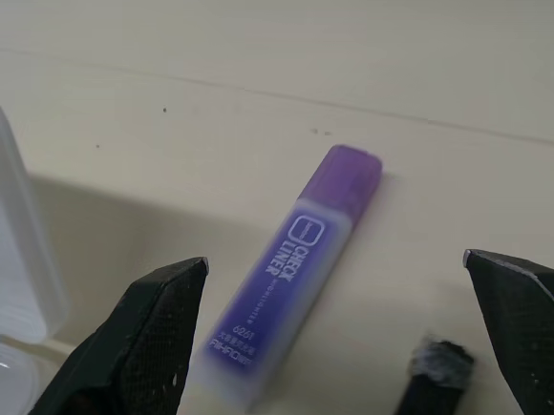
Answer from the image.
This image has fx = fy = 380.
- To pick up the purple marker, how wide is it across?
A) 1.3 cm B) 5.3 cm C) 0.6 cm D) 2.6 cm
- D) 2.6 cm
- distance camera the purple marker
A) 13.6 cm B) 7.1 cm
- A) 13.6 cm
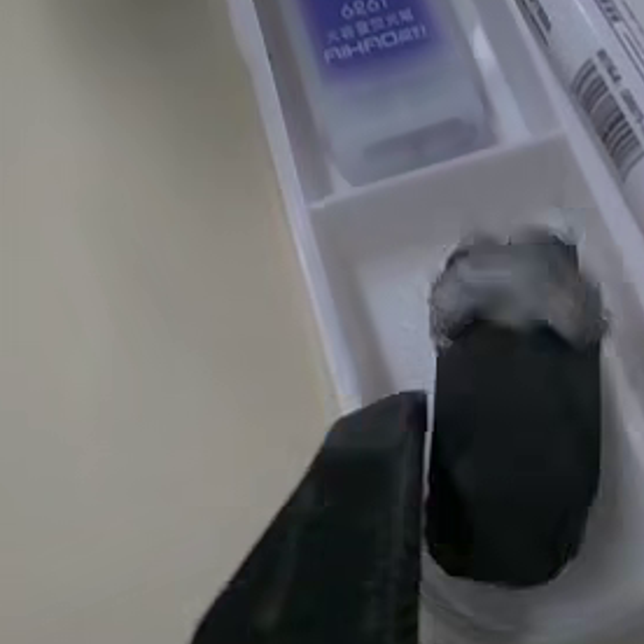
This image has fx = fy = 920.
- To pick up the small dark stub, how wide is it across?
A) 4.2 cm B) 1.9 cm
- B) 1.9 cm
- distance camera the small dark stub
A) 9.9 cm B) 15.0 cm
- A) 9.9 cm
